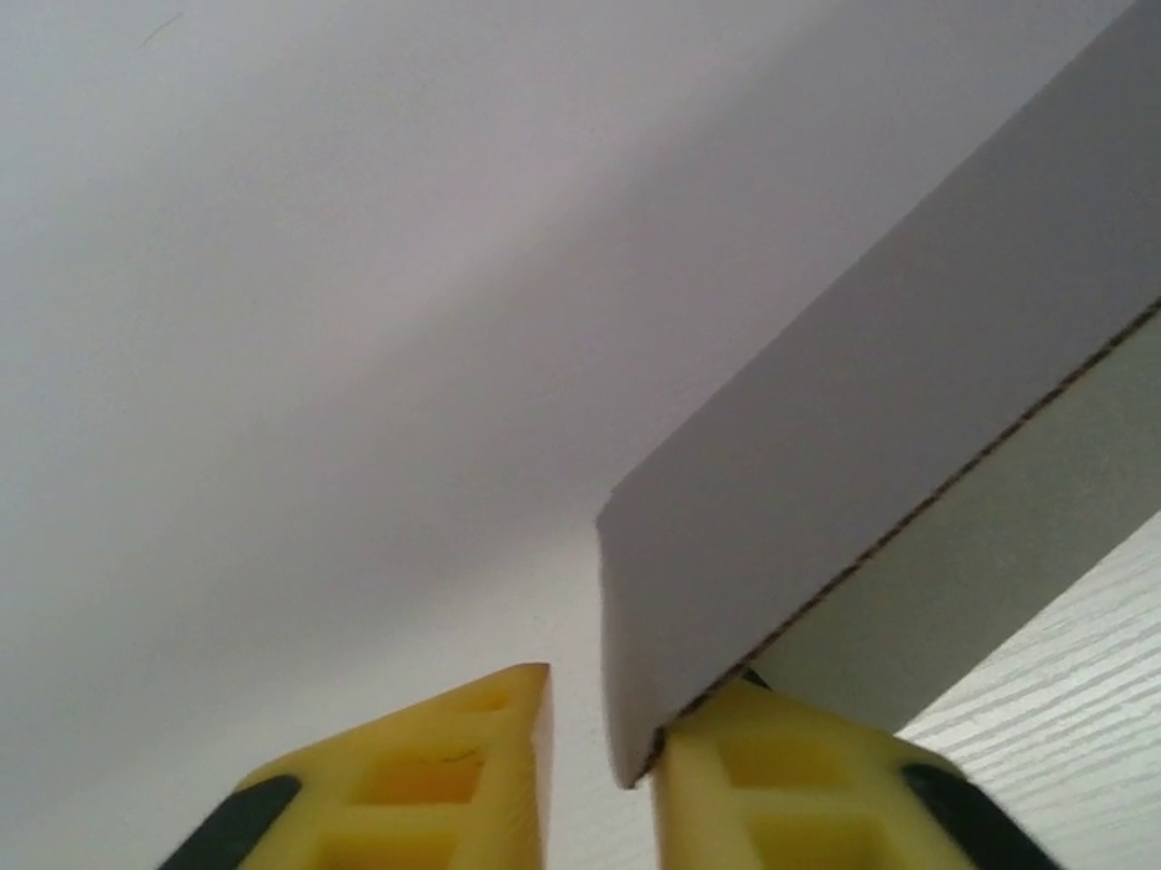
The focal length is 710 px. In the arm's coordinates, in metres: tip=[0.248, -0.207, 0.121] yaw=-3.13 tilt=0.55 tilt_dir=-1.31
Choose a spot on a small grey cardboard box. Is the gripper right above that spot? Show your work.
Small grey cardboard box: pixel (904, 553)
Where the gripper would land: (649, 586)
Offset right in the picture ≈ 0.066 m
Offset up in the picture ≈ 0.011 m
Picture right, in the arm's axes = (cos(yaw), sin(yaw)) = (cos(-3.13), sin(-3.13)) = (-1.000, -0.012)
Picture up, in the arm's axes = (-sin(yaw), cos(yaw)) = (0.012, -1.000)
Move = offset right × picture right + offset up × picture up = 0.066 × (-1.000, -0.012) + 0.011 × (0.012, -1.000) = (-0.066, -0.012) m
Target = tip + move = (0.248, -0.207) + (-0.066, -0.012) = (0.182, -0.219) m
Length of the move = √((-0.066)² + (-0.012)²) = 0.067 m
Lined up (within 0.02 m)? 0.067 ≥ 0.02, so no
